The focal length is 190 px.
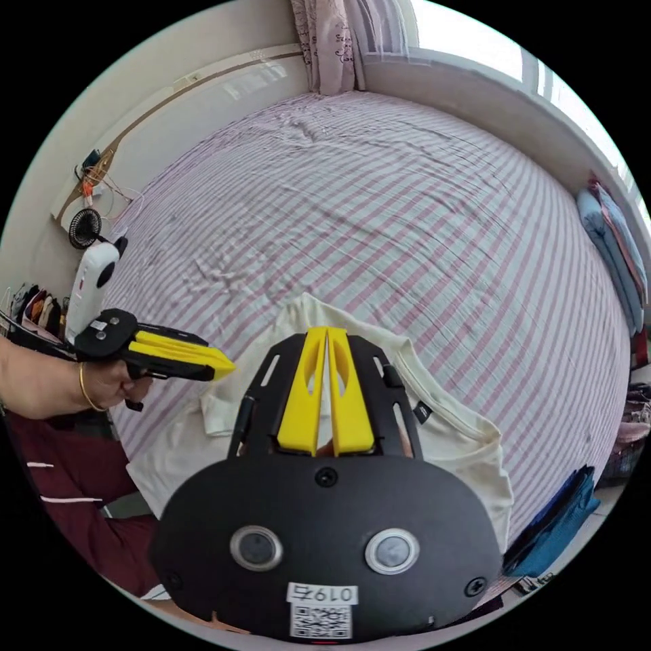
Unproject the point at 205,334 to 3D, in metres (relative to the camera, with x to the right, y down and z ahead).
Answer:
(-0.262, 0.009, 0.360)

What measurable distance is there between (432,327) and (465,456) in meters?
0.221

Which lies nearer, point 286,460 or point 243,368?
point 286,460

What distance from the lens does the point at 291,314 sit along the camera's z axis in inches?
12.46

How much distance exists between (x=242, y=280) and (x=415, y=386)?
1.288 feet

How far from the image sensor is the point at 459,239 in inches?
12.65

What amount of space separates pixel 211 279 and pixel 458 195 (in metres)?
0.667

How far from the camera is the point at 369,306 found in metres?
0.316

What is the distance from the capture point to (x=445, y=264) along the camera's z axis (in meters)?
0.311

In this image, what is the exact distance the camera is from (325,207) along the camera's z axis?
1.322ft

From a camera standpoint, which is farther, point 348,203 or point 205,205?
point 205,205

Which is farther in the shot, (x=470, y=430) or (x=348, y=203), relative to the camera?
(x=348, y=203)

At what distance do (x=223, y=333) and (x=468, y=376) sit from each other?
1.512ft

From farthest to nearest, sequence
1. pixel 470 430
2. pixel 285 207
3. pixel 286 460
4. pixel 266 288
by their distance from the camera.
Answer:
pixel 285 207, pixel 266 288, pixel 470 430, pixel 286 460

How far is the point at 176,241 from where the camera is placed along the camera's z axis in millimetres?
471

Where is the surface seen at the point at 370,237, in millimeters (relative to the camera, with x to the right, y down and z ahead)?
(88, -190, 359)

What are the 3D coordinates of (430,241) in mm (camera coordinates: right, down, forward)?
(209, -182, 331)

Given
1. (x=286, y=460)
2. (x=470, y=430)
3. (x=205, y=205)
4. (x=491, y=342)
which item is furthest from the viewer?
(x=205, y=205)

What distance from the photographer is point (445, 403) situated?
9.71 inches

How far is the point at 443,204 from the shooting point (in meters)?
0.351

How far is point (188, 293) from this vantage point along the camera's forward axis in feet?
1.310

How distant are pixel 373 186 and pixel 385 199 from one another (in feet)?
0.204

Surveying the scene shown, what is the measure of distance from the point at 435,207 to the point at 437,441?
0.482 meters
